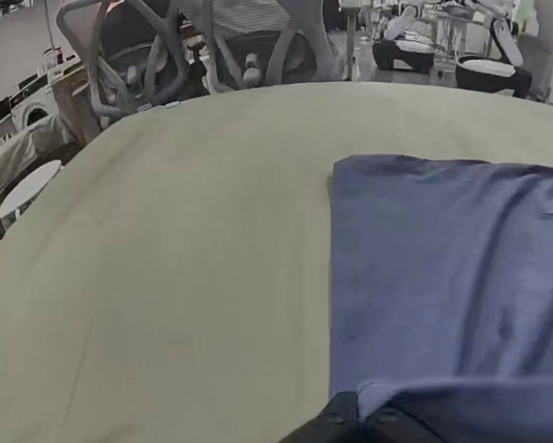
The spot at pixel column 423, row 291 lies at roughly 22 cm from the camera.
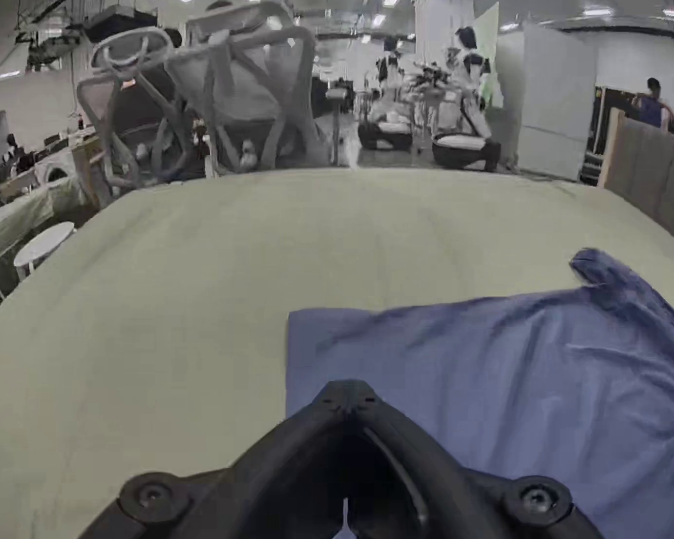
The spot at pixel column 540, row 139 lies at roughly 226 cm from the camera.
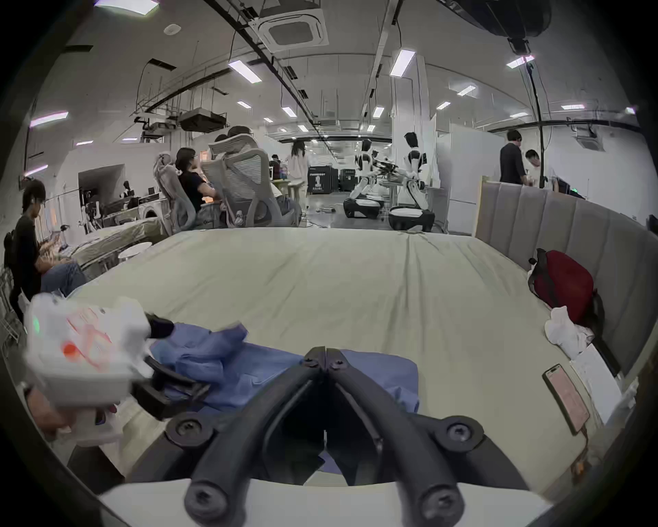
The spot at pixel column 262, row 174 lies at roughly 102 cm from the camera.
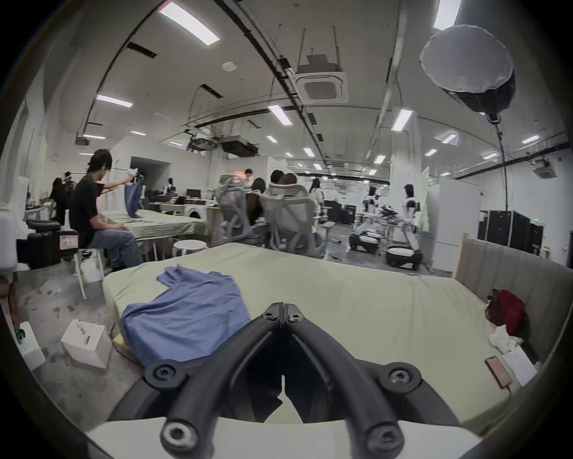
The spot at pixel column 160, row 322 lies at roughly 37 cm from the camera.
